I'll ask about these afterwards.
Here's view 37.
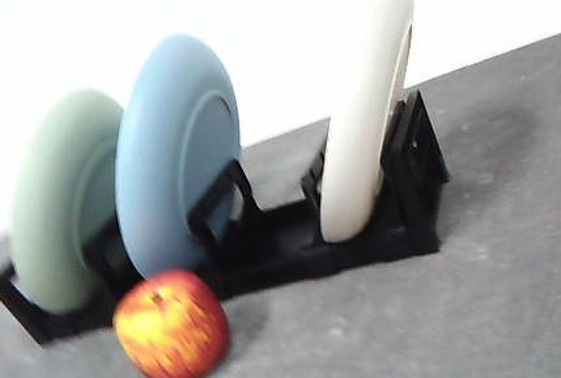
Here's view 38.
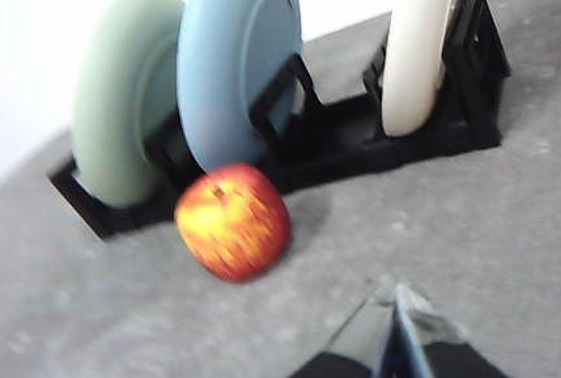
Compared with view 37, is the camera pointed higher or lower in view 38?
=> lower
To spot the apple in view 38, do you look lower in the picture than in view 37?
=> no
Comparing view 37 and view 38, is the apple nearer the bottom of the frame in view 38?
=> no
